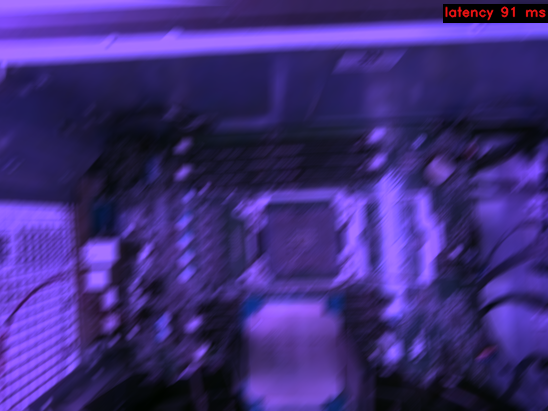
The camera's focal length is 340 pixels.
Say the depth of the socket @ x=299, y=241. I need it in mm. 270 millimetres
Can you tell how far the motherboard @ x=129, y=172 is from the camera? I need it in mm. 273 millimetres
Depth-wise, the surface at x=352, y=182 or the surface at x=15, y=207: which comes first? the surface at x=15, y=207
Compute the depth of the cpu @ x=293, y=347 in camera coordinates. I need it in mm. 151 millimetres
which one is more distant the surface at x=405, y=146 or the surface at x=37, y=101 the surface at x=405, y=146
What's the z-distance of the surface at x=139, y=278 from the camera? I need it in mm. 270 millimetres
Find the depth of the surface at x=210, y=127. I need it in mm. 269 millimetres
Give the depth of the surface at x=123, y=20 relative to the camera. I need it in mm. 124 millimetres
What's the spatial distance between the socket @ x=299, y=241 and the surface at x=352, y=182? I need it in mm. 63 millimetres
